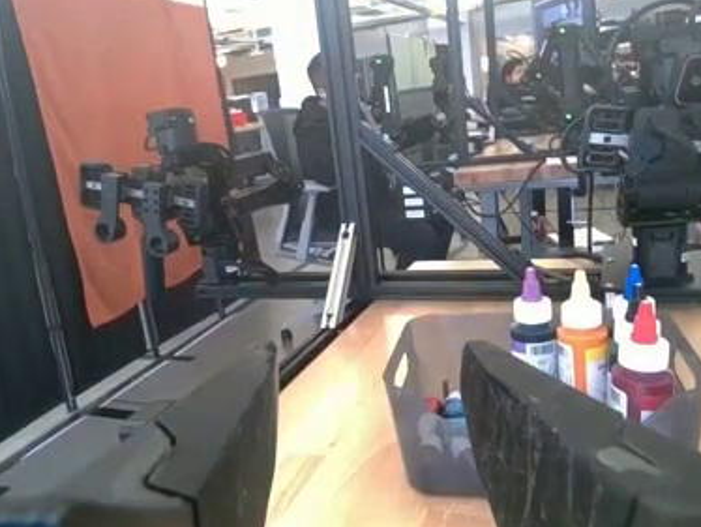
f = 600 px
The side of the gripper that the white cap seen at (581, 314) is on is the right.
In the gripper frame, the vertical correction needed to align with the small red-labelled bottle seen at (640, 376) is 12.3 centimetres down.
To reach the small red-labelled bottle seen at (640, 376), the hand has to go right.
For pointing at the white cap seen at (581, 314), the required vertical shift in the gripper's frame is down.
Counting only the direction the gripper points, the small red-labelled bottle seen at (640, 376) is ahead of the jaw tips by 20.7 centimetres.
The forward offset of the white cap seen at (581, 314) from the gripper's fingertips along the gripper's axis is 28.5 centimetres.
